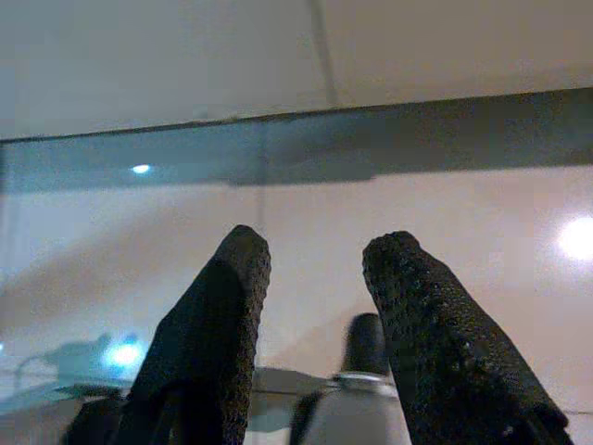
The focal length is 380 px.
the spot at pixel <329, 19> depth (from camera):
38.3cm
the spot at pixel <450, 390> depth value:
6.2cm
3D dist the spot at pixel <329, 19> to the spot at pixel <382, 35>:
6.5cm
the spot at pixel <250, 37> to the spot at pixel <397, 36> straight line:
16.1cm
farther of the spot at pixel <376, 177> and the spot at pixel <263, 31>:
the spot at pixel <376, 177>
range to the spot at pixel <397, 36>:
40.8cm
